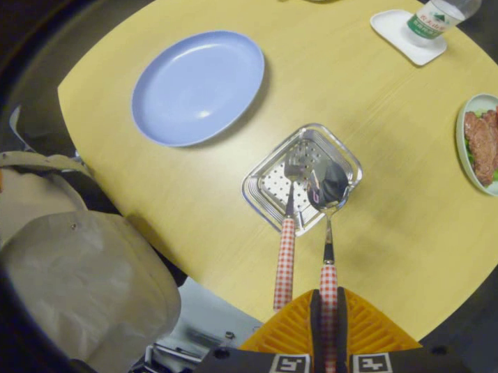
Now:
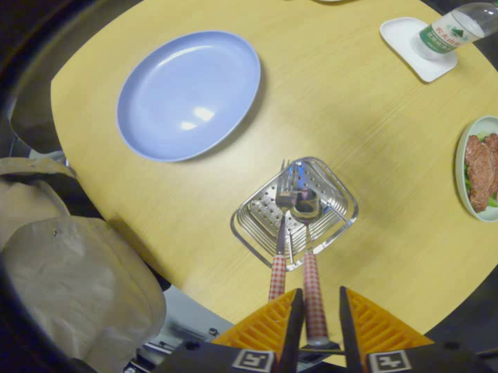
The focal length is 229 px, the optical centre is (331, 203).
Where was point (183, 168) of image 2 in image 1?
[195, 153]
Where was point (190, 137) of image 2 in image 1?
[200, 125]
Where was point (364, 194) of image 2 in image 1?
[369, 170]
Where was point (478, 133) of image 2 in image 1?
[475, 110]
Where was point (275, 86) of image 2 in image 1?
[278, 76]
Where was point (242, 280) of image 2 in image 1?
[256, 263]
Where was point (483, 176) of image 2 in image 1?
[485, 150]
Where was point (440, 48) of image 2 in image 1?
[427, 34]
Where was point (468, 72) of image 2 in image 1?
[458, 56]
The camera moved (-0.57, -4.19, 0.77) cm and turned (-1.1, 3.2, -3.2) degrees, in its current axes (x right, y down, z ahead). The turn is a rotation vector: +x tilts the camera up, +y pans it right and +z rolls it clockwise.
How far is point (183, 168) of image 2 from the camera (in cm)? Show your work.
In image 1: (195, 153)
Lens distortion: too large to triangulate
Depth by eye: about 26.0 cm
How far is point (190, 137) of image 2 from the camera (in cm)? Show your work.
In image 1: (200, 125)
Lens distortion: too large to triangulate
Depth by eye: about 24.5 cm
